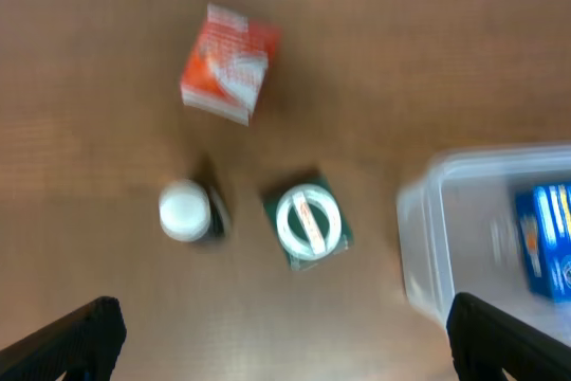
On screen, is the red cardboard ActiFast carton located at (236, 46) positioned down or up compared with the blue pack?

up

in the photo, which way should the gripper shift sideways to get in line with the blue pack?

right

Someone wants to drag the blue pack to the red cardboard ActiFast carton located at (236, 46). Do they drag it right or left in the picture?

left

